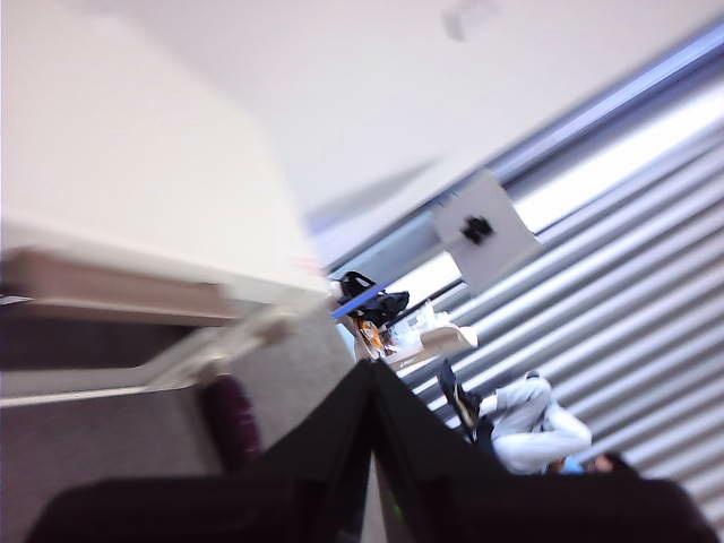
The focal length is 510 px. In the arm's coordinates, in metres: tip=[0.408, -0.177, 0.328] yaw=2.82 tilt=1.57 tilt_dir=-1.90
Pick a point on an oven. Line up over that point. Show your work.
Oven: pixel (125, 181)
Going straight down, the gripper lands: below the picture
Gap right in the picture ≈ -0.099 m
Gap up in the picture ≈ 0.189 m
Picture right, in the arm's axes = (cos(yaw), sin(yaw)) = (cos(2.82), sin(2.82)) = (-0.949, 0.316)
Picture up, in the arm's axes = (-sin(yaw), cos(yaw)) = (-0.316, -0.949)
Move = gap right * picture right + gap up * picture up = -0.099 * (-0.949, 0.316) + 0.189 * (-0.316, -0.949) = (0.034, -0.211) m
New position = tip + move = (0.408, -0.177) + (0.034, -0.211) = (0.442, -0.388) m
Length of the move = sqrt(0.034^2 + (-0.211)^2) = 0.214 m
Already lined up (within 0.02 m)? 0.214 >= 0.02, so no
